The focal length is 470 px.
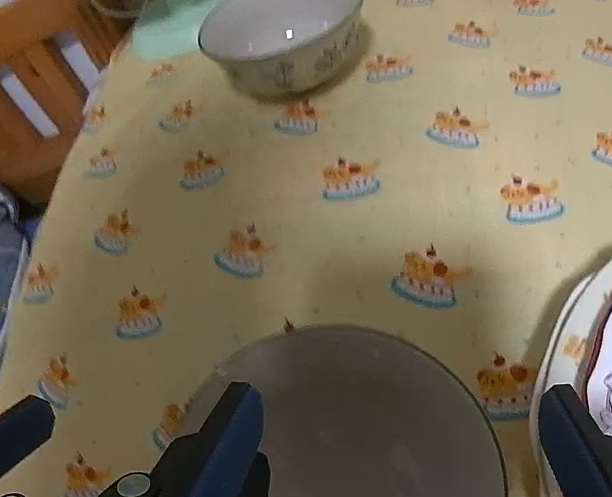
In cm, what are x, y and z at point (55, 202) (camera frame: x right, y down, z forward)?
(-22.9, -4.3, 38.0)

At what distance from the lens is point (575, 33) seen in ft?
1.083

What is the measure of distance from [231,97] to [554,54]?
27.0 centimetres

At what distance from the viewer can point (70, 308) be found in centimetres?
31.5

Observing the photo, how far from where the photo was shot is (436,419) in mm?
140

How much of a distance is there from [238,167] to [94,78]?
0.503 metres

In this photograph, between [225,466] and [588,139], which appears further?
[588,139]

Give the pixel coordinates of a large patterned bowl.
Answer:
(285,38)

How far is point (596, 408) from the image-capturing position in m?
0.149

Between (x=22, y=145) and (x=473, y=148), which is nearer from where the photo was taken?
(x=473, y=148)

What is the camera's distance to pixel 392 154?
11.97 inches

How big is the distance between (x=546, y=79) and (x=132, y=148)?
1.129 ft

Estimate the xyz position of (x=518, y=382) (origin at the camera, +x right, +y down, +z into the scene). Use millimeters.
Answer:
(104, 67, 210)

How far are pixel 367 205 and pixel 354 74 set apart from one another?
13.3 cm

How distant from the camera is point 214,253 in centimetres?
30.3

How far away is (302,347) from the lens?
166 millimetres

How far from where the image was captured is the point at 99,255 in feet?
1.087

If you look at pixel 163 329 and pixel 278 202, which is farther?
pixel 278 202

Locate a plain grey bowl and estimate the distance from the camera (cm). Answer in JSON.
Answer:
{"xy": [373, 434], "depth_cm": 14.9}
